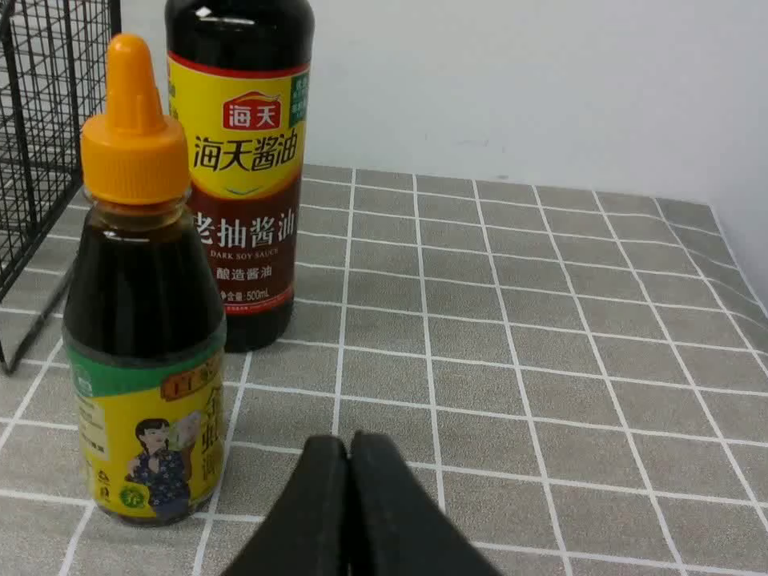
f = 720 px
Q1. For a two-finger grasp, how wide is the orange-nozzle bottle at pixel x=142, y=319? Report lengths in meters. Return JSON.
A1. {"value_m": 0.046}

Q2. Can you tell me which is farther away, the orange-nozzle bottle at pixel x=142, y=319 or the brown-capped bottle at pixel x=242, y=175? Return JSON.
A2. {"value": "brown-capped bottle"}

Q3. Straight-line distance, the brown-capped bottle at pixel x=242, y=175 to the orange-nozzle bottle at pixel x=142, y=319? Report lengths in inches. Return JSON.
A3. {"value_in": 4.4}

